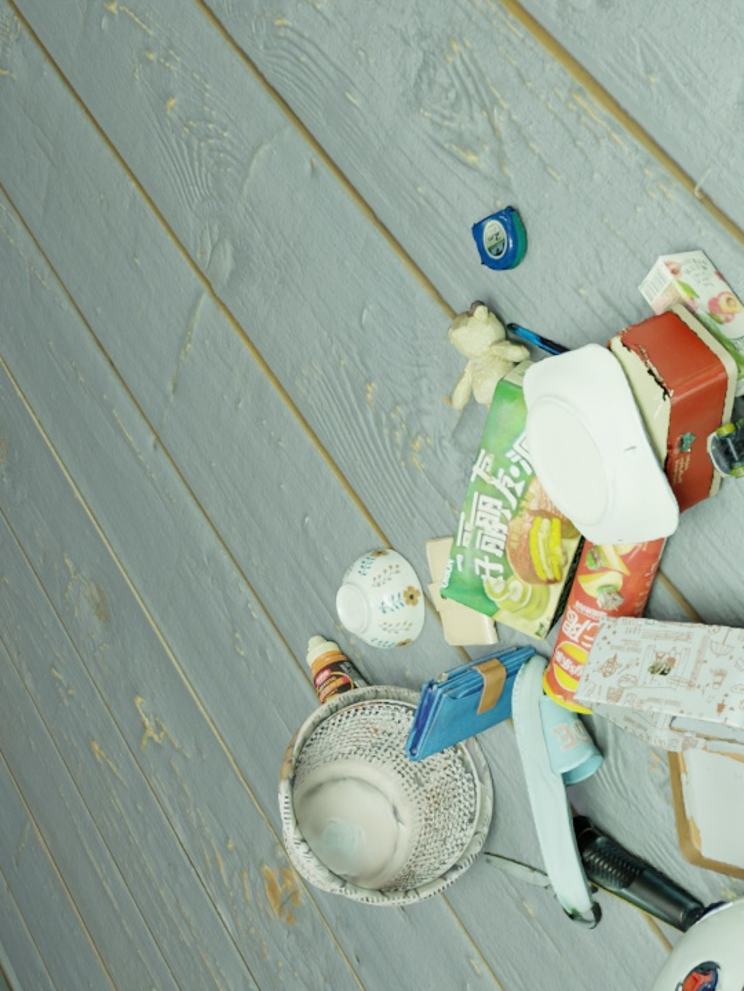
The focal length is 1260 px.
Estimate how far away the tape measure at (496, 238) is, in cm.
117.6
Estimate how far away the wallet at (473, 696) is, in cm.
124.6
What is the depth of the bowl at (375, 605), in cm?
140.3
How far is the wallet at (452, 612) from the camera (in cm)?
132.0
